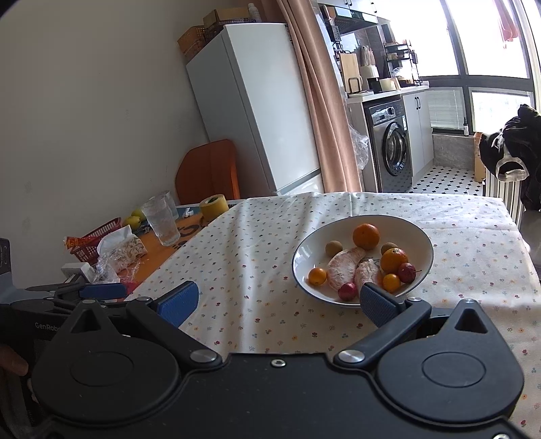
A string stretched from the white bowl at (410, 230) to point (265, 199) would measure 46 centimeters.
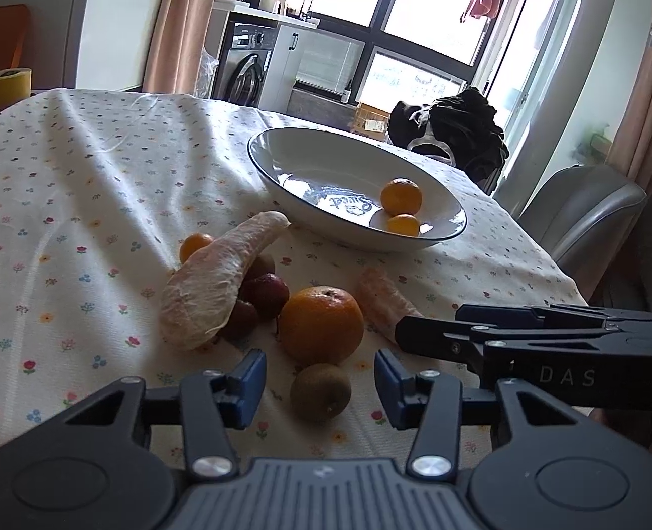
A string stretched from the long peeled pomelo segment at (221, 280) to the brown kiwi at (321, 391) would measure 7 centimeters.
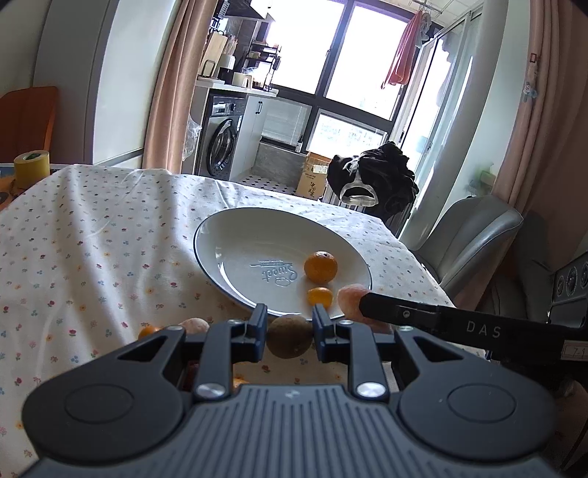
A string stretched from the white plate at (235, 235) to the brown round fruit at (289, 336) would measure 23 centimeters.
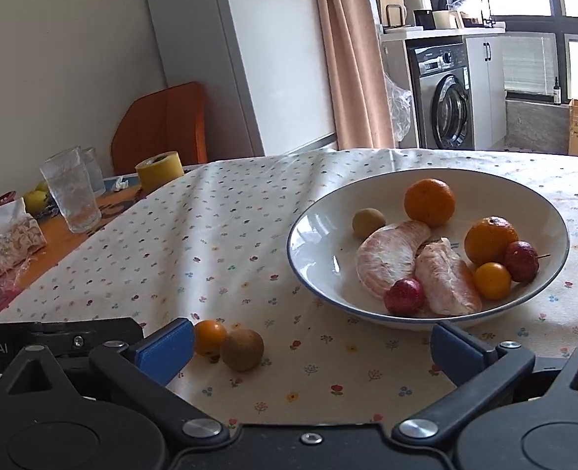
A string stretched from the brown round fruit at (242, 350) to the tan round fruit at (368, 222) would measure 15 centimeters.
